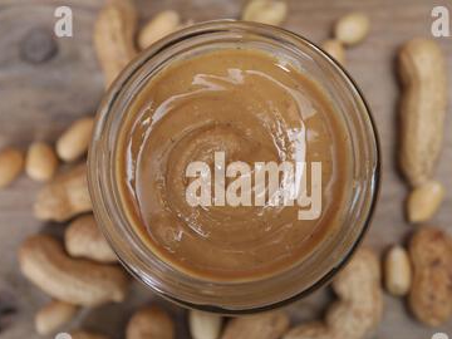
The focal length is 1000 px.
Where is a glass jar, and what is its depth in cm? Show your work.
Pixel: (260, 286)
Edge pixels: (170, 299), (303, 38)
Apparent size = √((303 - 170)² + (299 - 38)²) = 293 px
Real size ≈ 7.5 cm
Distance = focal length · real size / apparent size = 1000 · 7.5 / 293 = 25.6 cm
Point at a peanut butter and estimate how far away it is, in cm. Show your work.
Pixel: (216, 139)
Edge pixels: (191, 59), (274, 273)
Apparent size = √((274 - 191)² + (273 - 59)²) = 230 px
Real size ≈ 5.8 cm
Distance = focal length · real size / apparent size = 1000 · 5.8 / 230 = 25.2 cm
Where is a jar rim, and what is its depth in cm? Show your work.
Pixel: (108, 191)
Edge pixels: (93, 204), (372, 118)
Apparent size = √((372 - 93)² + (204 - 118)²) = 292 px
Real size ≈ 7.4 cm
Distance = focal length · real size / apparent size = 1000 · 7.4 / 292 = 25.3 cm
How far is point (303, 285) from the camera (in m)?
0.255
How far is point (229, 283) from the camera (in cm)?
25.3
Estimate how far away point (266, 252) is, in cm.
25.1
